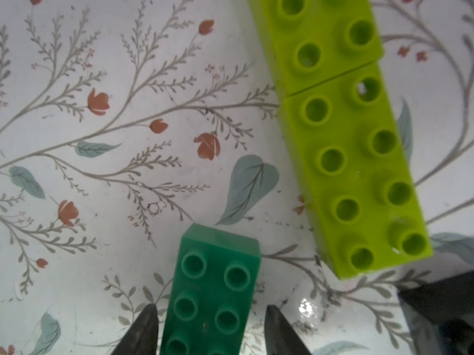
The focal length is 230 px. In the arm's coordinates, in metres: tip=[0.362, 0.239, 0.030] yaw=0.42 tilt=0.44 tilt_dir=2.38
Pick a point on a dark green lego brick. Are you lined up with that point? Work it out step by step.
Dark green lego brick: pixel (219, 259)
Going straight down, the gripper lands at: (212, 319)
Offset right in the image ≈ 0.004 m
Offset up in the image ≈ 0.027 m
Image right, in the arm's axes = (cos(yaw), sin(yaw)) = (cos(0.42), sin(0.42)) = (0.913, 0.408)
Image up, in the arm's axes = (-sin(yaw), cos(yaw)) = (-0.408, 0.913)
Move = offset right * image right + offset up * image up = 0.004 * (0.913, 0.408) + 0.027 * (-0.408, 0.913) = (-0.007, 0.026) m
New position = tip + move = (0.362, 0.239) + (-0.007, 0.026) = (0.355, 0.265) m
Distance to move = sqrt((-0.007)^2 + 0.026^2) = 0.027 m
Lined up (within 0.02 m)? 0.027 >= 0.02, so no
